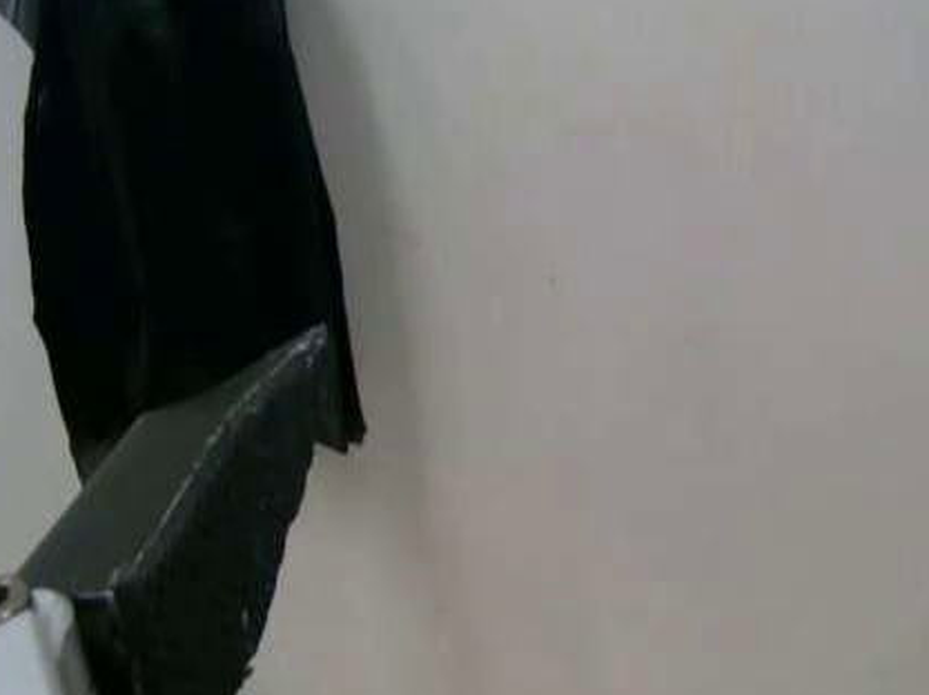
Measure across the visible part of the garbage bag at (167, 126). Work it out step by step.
True span ≈ 16.9 cm
Edge pixels: (25, 148), (303, 106)
Span in pixels = √((303 − 25)² + (148 − 106)²) = 281 px
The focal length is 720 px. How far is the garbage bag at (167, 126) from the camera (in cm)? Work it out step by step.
Depth = focal length × true span / span in pixels = 720 × 16.9 / 281 = 43.3 cm
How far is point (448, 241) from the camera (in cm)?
51.8
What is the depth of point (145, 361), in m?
0.502
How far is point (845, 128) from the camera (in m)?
0.473
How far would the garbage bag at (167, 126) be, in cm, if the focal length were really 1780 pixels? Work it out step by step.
Depth = focal length × true span / span in pixels = 1780 × 16.9 / 281 = 107.1 cm
